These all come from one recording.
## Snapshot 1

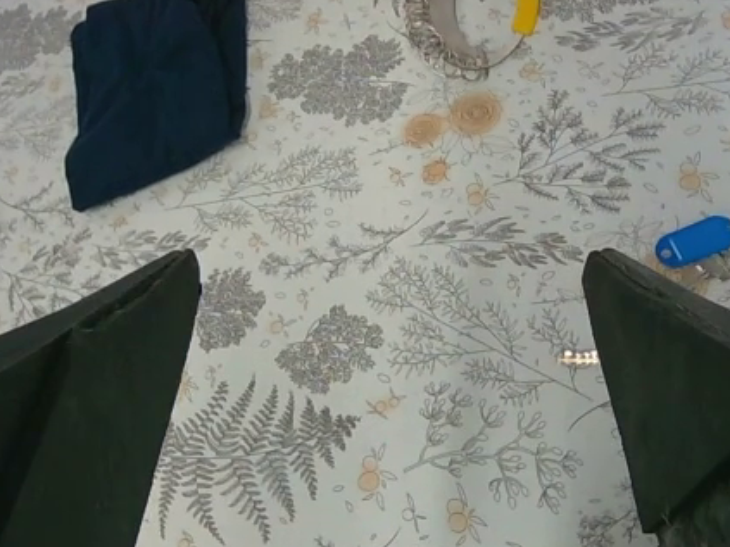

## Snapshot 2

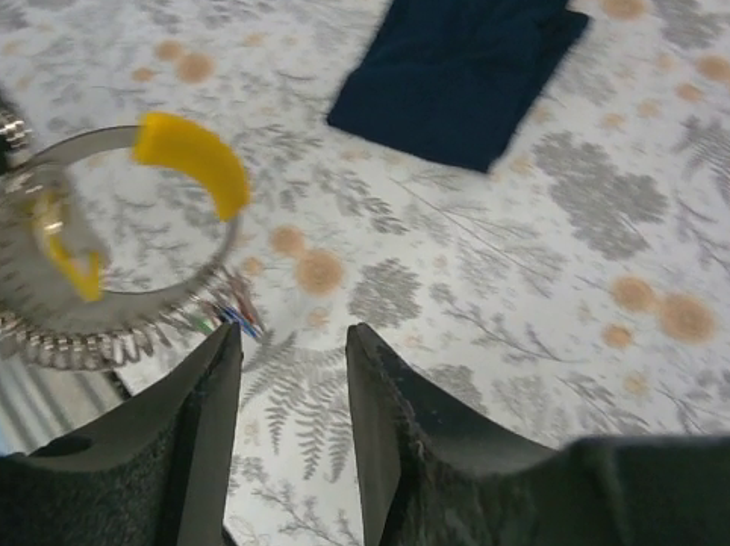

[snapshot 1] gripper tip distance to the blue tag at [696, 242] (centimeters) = 31
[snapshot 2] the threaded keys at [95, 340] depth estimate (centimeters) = 19
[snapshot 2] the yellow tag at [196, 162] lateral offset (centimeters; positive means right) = -3
